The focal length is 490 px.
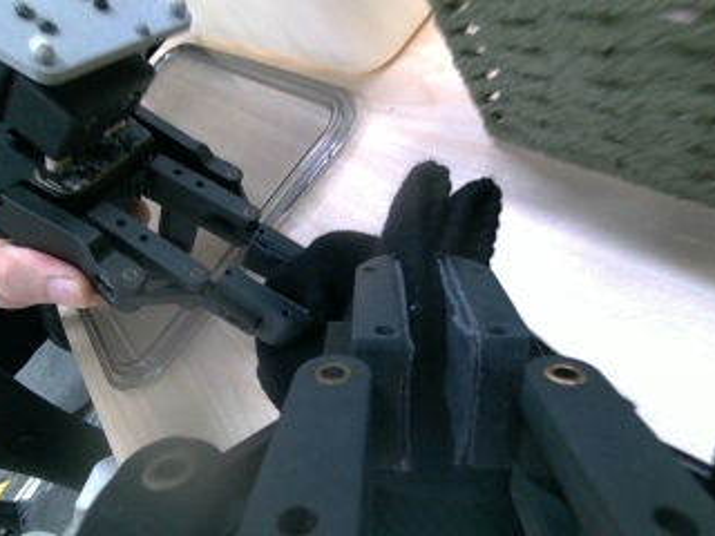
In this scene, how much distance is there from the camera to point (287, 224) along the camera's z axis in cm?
25.7

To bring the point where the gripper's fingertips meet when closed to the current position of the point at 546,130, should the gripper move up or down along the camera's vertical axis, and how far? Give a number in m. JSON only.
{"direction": "up", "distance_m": 0.057}

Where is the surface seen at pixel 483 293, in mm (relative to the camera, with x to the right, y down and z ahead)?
(22, 5, 85)

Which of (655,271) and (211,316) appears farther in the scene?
(211,316)

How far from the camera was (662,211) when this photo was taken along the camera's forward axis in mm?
157

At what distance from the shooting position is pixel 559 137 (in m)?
0.174

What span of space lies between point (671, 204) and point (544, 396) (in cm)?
12.9

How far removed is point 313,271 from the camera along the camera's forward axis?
0.191 m

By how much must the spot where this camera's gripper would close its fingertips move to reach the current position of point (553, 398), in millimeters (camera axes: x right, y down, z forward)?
(12, 11, -50)

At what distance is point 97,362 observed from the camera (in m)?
0.286

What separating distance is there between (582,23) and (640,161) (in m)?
0.053

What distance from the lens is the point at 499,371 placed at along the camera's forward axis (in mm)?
73

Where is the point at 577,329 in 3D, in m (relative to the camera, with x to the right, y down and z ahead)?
(0.072, 0.020, 0.155)

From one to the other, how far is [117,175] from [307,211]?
0.300 ft

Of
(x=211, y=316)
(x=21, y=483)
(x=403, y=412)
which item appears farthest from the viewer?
(x=21, y=483)

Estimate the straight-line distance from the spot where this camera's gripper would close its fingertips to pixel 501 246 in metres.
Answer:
0.084

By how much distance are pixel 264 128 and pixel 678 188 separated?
23.5 cm

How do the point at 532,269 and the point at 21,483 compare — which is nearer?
the point at 532,269

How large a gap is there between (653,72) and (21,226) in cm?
20.3

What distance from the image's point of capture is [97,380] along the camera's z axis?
27.9 centimetres

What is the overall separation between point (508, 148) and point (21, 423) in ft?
1.548

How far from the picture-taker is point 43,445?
0.460 m

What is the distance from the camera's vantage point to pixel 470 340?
0.246 ft

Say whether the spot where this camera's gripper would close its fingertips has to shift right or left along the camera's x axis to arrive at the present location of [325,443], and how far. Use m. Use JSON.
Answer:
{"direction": "left", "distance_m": 0.017}

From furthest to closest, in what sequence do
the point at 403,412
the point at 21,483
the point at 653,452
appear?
the point at 21,483 → the point at 403,412 → the point at 653,452

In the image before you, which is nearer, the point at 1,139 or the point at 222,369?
the point at 1,139

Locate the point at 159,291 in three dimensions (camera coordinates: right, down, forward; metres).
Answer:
(-0.072, 0.009, 0.179)
